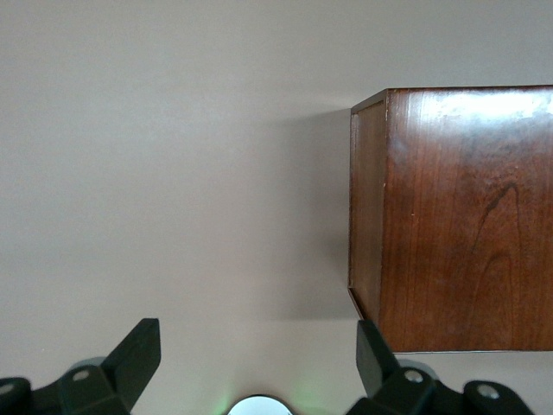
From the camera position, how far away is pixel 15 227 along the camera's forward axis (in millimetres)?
637

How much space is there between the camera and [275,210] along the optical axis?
2.061 feet

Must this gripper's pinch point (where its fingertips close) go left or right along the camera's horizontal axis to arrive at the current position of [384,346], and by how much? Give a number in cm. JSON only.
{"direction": "right", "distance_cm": 4.9}

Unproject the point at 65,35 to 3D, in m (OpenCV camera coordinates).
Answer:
(-0.370, -0.304, 0.573)

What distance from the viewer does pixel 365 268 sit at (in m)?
0.515

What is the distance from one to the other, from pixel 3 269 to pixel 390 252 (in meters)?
0.725

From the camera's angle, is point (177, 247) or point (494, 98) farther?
point (177, 247)

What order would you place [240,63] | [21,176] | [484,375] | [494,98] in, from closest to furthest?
[494,98] < [240,63] < [21,176] < [484,375]

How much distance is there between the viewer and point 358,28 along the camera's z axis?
56.8 cm

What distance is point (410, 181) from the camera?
406mm

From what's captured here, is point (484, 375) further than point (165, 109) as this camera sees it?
Yes

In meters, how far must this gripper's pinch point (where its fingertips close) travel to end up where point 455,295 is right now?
0.364

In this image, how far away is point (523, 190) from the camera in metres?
0.408

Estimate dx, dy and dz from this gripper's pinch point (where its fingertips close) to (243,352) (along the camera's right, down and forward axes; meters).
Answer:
(-0.063, 0.227, 0.519)

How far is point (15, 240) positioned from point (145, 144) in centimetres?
32.2

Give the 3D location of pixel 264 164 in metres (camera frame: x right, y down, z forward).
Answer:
(-0.026, -0.085, 0.613)

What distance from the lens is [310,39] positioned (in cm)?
57.1

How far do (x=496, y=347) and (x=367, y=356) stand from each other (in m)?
0.427

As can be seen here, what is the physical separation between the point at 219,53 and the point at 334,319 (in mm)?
542

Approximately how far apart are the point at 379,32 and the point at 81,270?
0.706 metres

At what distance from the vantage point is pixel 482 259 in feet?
1.392

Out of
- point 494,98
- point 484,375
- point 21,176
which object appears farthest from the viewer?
point 484,375

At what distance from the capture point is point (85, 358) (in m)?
0.689

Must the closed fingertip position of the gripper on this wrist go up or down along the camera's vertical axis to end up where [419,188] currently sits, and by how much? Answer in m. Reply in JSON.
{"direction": "up", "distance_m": 0.090}

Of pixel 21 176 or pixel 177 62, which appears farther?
pixel 21 176

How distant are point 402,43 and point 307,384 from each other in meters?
0.679

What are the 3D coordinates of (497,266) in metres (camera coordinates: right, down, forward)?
(0.280, 0.071, 0.426)
